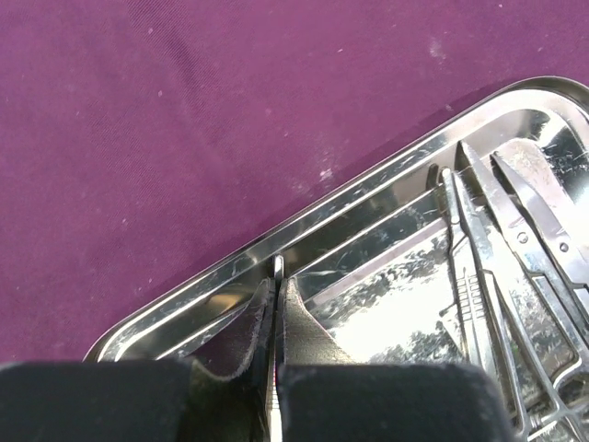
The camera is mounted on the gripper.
Estimate the camera's range to the steel tray @ (x=368, y=189).
14.8 cm
In the actual world, the steel tray @ (x=368, y=189) is how far from the thin silver instrument @ (x=278, y=267)?
4.9 cm
At what distance from the camera does the thin silver instrument @ (x=278, y=267) appear?
14.8 cm
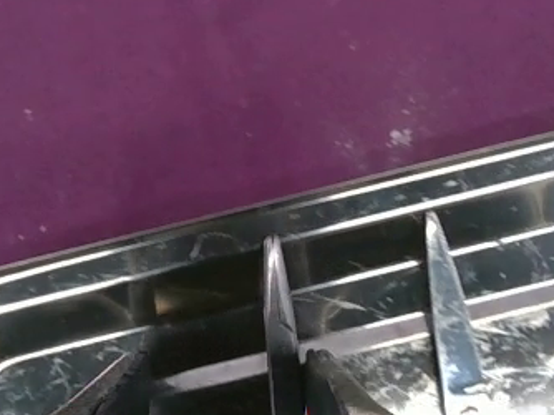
Estimate the camera's range to the thin upright silver instrument @ (x=277, y=332).
14.5 cm
In the actual world, the tray @ (x=57, y=283) is how far from the thin upright silver instrument @ (x=277, y=332)?
5.2 cm
At what distance from the camera does the point at (x=415, y=414) appear?
15.1 cm
